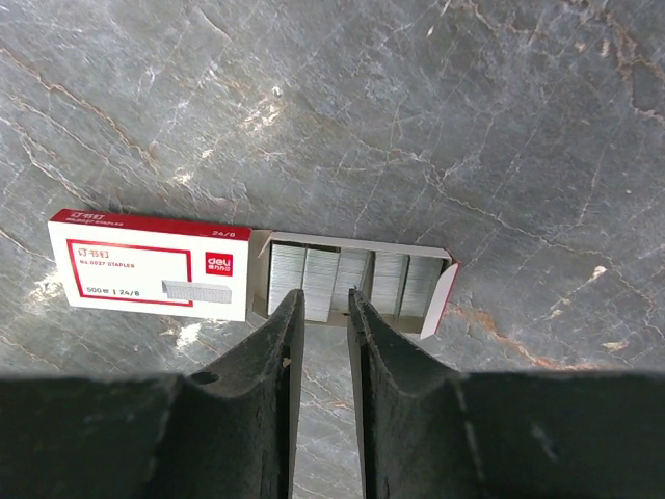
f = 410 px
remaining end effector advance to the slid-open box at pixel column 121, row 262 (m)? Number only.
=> 0.012
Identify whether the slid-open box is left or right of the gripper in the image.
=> left
